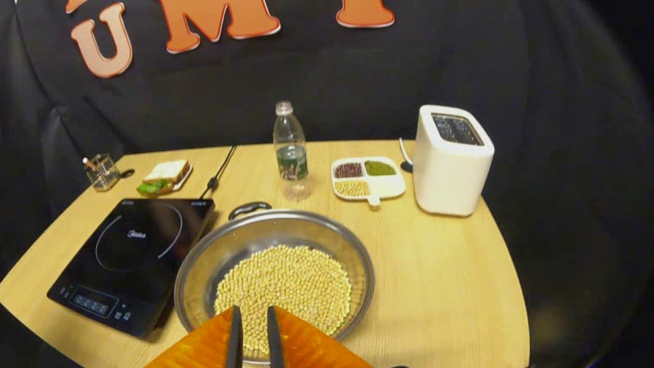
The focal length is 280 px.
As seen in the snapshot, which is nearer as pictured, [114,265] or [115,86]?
[114,265]

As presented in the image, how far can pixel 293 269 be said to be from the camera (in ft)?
1.262

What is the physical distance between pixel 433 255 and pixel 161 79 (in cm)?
86.4

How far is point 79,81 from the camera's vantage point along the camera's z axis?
619mm

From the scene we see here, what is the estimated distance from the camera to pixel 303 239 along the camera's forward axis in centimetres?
41.8

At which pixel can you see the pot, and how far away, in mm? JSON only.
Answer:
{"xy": [274, 278], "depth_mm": 370}

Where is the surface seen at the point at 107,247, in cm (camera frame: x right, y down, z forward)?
(-40.8, 13.2, 40.0)

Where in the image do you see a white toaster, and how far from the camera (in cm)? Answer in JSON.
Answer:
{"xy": [452, 160], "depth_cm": 43.3}

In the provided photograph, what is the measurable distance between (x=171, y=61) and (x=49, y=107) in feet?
1.778

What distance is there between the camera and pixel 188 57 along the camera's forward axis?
2.177 feet

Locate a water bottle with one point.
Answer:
[290,152]

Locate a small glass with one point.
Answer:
[100,172]

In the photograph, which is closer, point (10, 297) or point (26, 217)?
point (10, 297)

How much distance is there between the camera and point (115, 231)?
1.434ft

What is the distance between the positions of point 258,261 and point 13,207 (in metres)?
1.217

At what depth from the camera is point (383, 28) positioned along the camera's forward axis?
62.8 cm

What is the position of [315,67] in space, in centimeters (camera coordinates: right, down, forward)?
(-1.1, -35.4, 70.7)

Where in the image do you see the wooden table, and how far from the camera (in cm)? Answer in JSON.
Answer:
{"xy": [454, 287], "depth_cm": 38.2}

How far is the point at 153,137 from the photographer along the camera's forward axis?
2.652ft

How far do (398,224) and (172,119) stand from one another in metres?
0.743

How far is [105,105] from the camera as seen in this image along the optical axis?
0.701 meters

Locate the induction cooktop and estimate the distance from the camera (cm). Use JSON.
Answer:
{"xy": [132, 256], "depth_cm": 37.7}

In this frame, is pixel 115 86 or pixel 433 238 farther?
pixel 115 86
